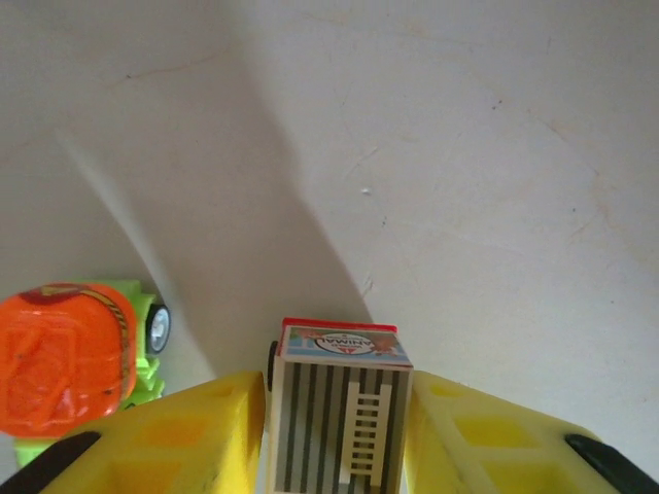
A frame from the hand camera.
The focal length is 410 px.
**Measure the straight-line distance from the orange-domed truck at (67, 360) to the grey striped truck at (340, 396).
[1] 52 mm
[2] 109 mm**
[1] 52 mm

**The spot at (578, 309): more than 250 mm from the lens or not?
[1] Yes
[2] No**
[2] No

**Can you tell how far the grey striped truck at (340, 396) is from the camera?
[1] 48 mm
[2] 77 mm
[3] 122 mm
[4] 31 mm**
[2] 77 mm

